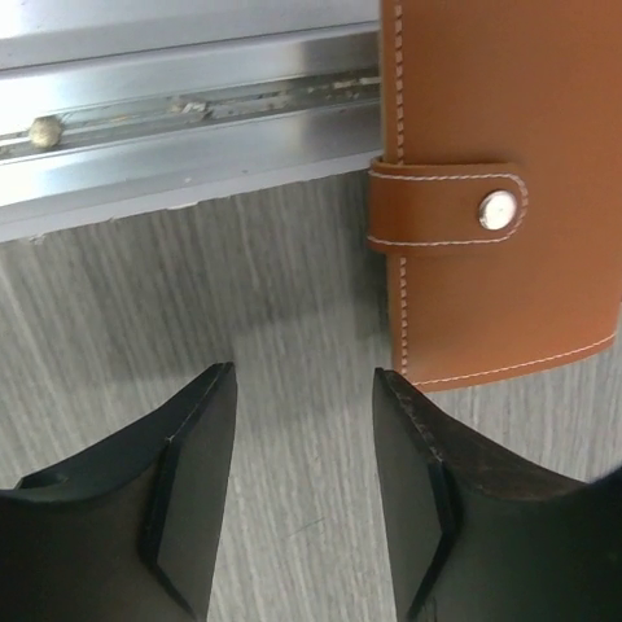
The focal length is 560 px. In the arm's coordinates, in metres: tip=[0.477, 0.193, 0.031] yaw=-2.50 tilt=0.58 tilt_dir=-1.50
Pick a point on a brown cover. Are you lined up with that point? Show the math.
Brown cover: pixel (518, 77)
Where the gripper would land: (285, 362)
Gap right in the image ≈ 0.051 m
Gap up in the image ≈ 0.075 m
Image right, in the arm's axes = (cos(yaw), sin(yaw)) = (cos(-2.50), sin(-2.50)) = (-0.801, -0.598)
Image up, in the arm's axes = (-sin(yaw), cos(yaw)) = (0.598, -0.801)
Move = gap right × image right + gap up × image up = 0.051 × (-0.801, -0.598) + 0.075 × (0.598, -0.801) = (0.004, -0.091) m
Target = tip + move = (0.477, 0.193) + (0.004, -0.091) = (0.481, 0.102) m
Length of the move = √(0.004² + (-0.091)²) = 0.091 m
Lined up (within 0.02 m)? 0.091 ≥ 0.02, so no
